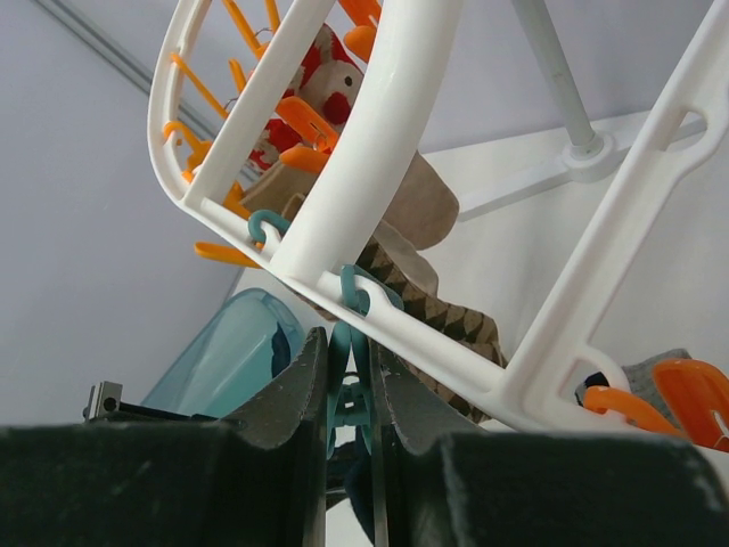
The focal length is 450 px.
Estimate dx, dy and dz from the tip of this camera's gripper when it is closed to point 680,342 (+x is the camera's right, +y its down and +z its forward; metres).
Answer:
(0.278, 0.036, 0.233)

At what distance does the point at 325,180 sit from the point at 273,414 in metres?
0.082

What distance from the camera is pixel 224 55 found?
2.307 ft

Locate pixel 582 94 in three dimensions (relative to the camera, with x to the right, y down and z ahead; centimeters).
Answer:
(26.4, -22.1, 53.4)

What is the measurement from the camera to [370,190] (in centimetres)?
14.0

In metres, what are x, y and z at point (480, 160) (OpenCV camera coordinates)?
(0.168, -0.170, 0.648)

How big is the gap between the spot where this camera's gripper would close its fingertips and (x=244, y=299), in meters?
0.582

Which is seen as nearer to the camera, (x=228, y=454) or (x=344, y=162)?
(x=228, y=454)

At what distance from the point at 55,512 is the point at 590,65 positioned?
1.972 feet

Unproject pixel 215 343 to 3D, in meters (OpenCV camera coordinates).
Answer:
(-0.244, 0.109, 0.731)

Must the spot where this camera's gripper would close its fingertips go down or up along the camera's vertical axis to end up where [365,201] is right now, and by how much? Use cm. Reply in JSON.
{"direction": "up", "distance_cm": 4.4}

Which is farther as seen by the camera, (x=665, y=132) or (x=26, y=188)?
(x=26, y=188)

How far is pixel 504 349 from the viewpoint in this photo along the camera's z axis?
0.477m

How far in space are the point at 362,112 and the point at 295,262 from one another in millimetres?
51

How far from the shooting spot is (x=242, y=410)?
0.271ft

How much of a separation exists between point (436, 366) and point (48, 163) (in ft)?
2.773

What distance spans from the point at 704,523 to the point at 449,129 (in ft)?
2.308

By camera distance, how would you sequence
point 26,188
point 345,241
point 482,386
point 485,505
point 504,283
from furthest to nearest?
point 26,188, point 504,283, point 345,241, point 482,386, point 485,505

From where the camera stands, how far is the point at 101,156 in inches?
30.84

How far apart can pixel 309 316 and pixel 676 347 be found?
0.473 meters

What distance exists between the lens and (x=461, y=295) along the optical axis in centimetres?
54.6

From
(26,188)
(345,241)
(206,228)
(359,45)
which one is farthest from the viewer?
(206,228)

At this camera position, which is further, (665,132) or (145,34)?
(145,34)

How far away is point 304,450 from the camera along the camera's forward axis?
0.062 metres

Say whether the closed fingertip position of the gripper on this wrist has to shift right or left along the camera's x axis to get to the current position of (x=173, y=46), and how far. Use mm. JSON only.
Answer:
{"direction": "left", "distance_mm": 107}

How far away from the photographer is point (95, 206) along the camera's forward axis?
2.562 feet

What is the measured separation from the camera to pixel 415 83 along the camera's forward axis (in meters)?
0.135
